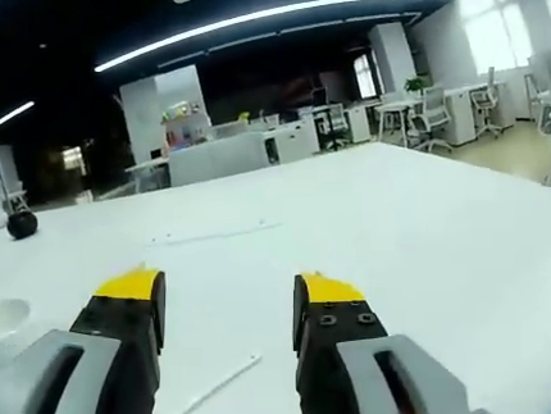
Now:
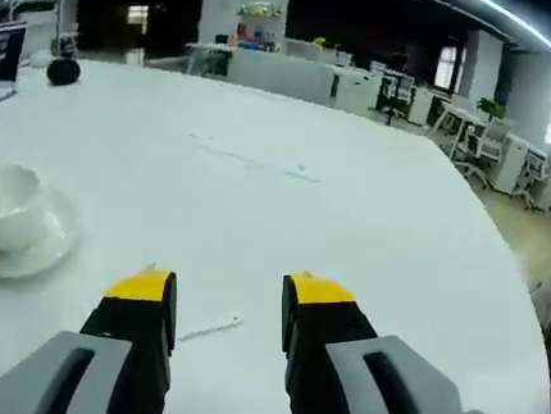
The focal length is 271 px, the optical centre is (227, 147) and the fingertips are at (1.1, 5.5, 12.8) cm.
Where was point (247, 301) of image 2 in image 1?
[256, 340]
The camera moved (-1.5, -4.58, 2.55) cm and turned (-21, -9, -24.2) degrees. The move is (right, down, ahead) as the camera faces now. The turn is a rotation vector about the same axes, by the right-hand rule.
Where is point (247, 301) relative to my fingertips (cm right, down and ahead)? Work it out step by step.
Match in image 1: (256, 340)
Lens distortion: too large to triangulate
Estimated depth ≈ 22.4 cm
Right of the camera ≈ 1.9 cm
Down from the camera ≈ 14.5 cm
Offset = (right, down, depth) − fingertips = (1.9, 14.5, 22.4) − (1.1, 5.5, 12.8) = (0.8, 9.0, 9.6) cm
Is that point where the fingertips would close? no
